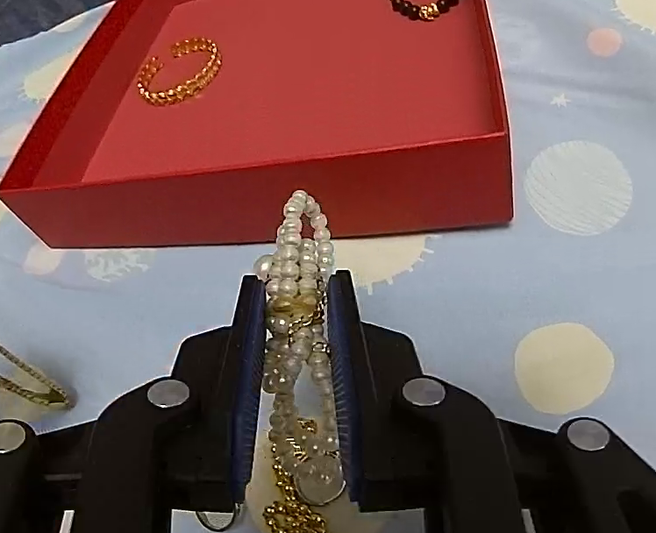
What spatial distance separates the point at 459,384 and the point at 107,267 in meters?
0.173

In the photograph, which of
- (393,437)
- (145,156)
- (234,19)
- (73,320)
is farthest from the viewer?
(234,19)

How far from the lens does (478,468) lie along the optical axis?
0.228 ft

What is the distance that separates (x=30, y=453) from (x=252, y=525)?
12.2cm

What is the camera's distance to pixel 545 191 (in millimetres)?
209

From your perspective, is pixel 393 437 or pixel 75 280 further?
pixel 75 280

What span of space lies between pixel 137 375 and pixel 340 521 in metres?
0.104

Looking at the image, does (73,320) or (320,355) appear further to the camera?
(73,320)

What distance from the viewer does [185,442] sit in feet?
0.253

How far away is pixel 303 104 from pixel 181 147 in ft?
0.236

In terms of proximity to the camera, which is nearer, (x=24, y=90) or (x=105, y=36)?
(x=105, y=36)

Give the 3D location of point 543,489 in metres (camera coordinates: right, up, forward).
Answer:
(0.033, -0.036, 0.075)

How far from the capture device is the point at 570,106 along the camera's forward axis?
22.5 centimetres

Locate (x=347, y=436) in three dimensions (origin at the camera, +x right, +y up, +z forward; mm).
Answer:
(3, -27, 82)

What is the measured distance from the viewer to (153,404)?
0.080m

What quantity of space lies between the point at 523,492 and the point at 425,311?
4.89 inches

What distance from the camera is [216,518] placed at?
176mm

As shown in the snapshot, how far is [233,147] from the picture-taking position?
0.274 meters

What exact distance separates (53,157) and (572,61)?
28.4 centimetres

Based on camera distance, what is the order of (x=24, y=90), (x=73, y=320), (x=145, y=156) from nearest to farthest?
(x=73, y=320) < (x=145, y=156) < (x=24, y=90)

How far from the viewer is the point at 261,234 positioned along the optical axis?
0.747 ft

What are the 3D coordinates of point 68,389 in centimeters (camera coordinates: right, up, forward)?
(-11.3, -6.0, 21.9)

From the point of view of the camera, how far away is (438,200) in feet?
0.634
